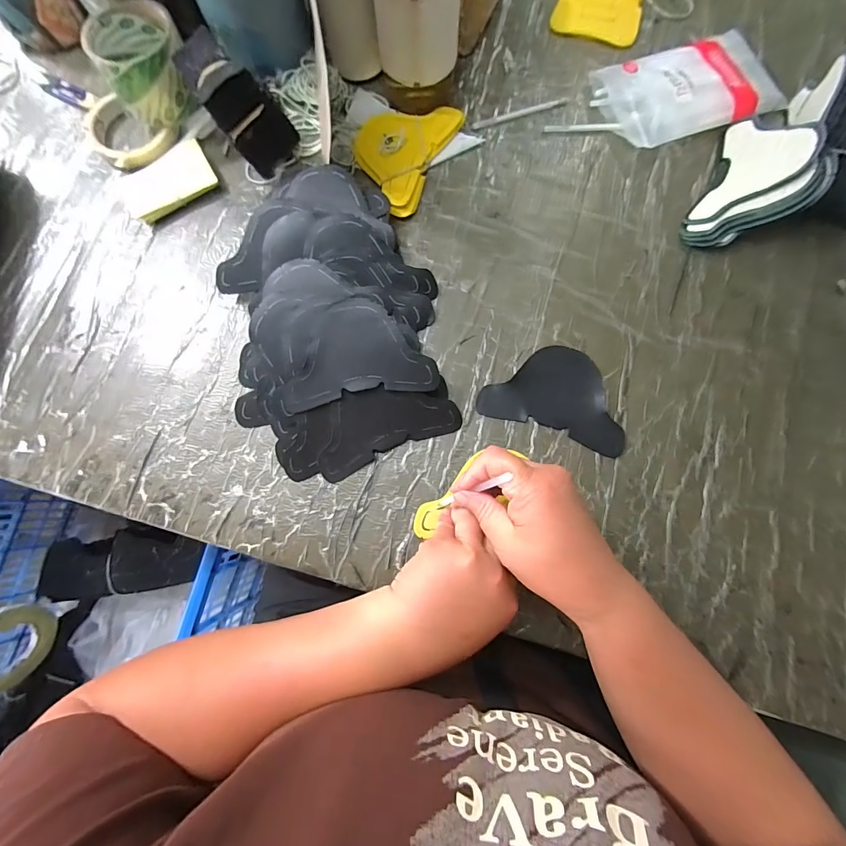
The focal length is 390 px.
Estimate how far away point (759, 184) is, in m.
0.366
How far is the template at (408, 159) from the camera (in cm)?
42.5
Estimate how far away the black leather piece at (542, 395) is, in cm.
36.7
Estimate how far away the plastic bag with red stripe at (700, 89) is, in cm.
42.4
